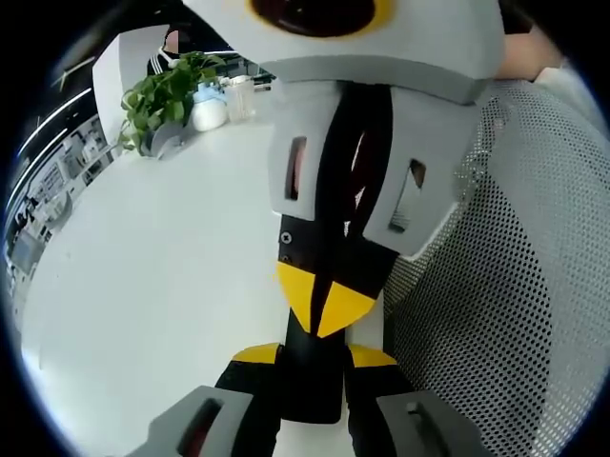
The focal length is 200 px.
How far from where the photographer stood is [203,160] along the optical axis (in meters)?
0.33

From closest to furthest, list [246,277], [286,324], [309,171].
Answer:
1. [309,171]
2. [286,324]
3. [246,277]

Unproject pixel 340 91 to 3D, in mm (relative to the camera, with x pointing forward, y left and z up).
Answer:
(62, -10, 60)

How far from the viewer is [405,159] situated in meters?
0.06

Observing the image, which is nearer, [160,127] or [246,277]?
[246,277]

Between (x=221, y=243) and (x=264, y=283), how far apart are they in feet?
0.23

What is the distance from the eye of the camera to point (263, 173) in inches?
10.96

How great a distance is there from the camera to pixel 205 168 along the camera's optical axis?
303 millimetres

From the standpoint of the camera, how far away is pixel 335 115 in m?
0.07

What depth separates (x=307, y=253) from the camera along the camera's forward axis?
105mm

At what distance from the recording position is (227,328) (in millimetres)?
138

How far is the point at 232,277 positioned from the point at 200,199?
147mm

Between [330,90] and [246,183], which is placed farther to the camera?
[246,183]

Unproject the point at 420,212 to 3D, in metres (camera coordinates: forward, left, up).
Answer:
(0.069, -0.040, 0.012)

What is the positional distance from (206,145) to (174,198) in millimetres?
217

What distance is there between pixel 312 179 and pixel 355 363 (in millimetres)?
94

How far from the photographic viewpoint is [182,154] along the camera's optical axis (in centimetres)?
36.8
